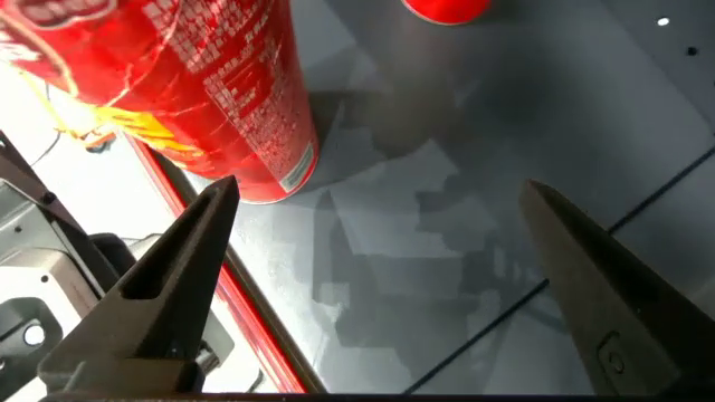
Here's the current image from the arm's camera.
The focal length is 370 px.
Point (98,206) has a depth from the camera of 117.1 cm.
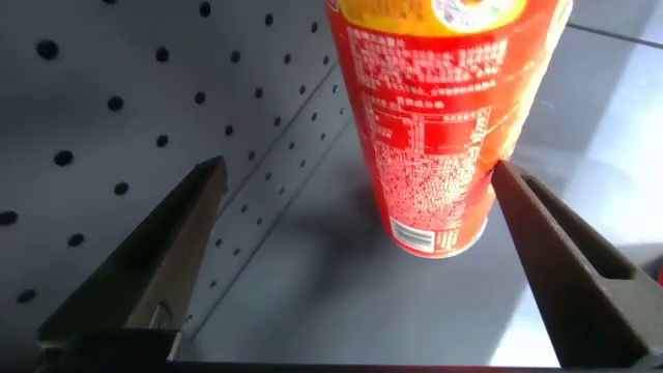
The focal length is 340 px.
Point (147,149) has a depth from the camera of 14.4 cm.
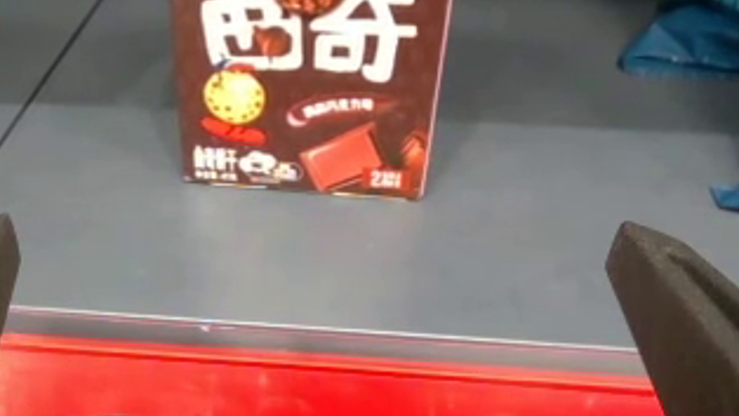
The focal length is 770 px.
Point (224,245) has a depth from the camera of 27.2 cm.
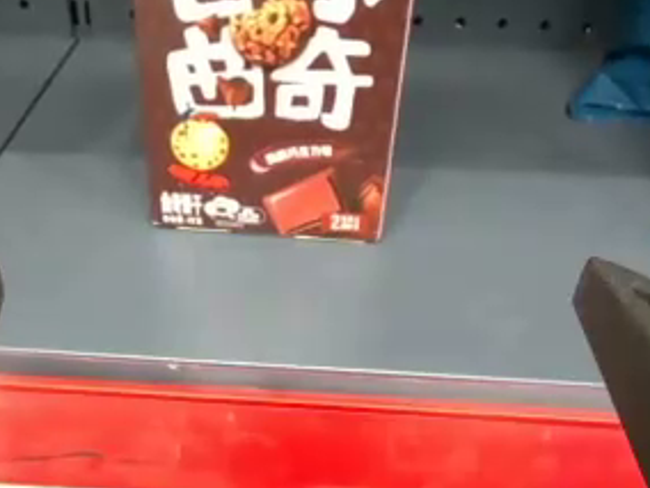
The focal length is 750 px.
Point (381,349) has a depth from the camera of 25.6 cm.
